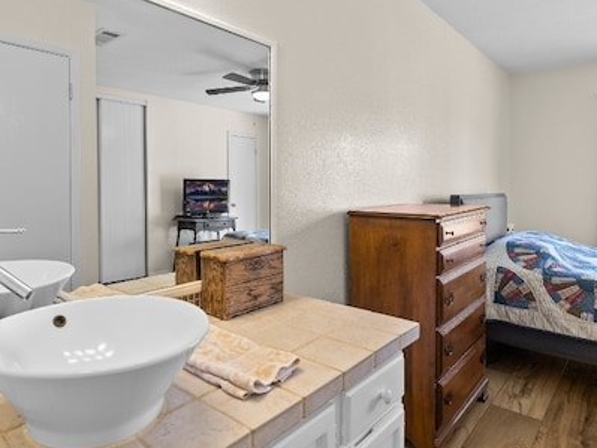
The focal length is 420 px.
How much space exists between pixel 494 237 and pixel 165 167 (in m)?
3.29

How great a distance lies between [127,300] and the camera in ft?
3.10

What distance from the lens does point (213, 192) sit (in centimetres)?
151

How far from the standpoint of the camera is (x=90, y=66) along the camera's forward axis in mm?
1085

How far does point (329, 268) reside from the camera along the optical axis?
2.06 meters

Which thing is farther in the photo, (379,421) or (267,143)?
(267,143)

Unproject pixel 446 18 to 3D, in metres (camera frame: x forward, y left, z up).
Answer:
(3.15, -1.05, 1.49)

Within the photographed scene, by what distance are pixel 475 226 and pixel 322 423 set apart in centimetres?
171

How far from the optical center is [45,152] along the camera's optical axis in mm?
1000

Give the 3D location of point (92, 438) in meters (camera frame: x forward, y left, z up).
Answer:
(0.67, 0.34, -0.35)

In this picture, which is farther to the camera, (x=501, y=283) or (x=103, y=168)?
(x=501, y=283)

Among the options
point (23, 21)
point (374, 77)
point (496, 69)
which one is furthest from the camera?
point (496, 69)

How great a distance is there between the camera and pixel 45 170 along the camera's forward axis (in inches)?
39.6

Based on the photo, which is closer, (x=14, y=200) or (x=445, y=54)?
(x=14, y=200)

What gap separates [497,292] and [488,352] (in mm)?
652

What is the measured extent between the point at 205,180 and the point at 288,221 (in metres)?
0.44

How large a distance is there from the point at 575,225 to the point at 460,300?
10.4 feet

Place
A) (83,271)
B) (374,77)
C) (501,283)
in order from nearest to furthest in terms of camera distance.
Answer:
(83,271), (374,77), (501,283)

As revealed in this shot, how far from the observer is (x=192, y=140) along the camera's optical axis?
144cm

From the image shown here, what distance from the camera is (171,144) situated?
1364 millimetres

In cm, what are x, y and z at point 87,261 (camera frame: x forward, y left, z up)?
(113, 60, -11)

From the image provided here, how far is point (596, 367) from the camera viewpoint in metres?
3.31

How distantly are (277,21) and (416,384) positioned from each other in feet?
5.65
